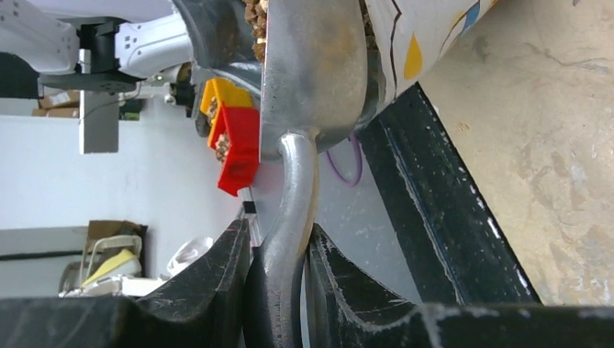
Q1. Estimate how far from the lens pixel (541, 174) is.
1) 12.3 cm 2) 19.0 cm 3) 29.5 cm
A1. 3

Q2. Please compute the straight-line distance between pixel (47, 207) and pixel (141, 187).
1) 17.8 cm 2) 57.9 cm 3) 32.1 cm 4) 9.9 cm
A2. 2

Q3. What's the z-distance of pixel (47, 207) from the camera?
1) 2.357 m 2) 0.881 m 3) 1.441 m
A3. 1

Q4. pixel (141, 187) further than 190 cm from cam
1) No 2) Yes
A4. 2

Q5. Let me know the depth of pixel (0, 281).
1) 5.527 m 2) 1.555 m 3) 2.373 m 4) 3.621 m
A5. 3

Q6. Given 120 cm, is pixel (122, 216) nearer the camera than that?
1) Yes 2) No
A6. 2

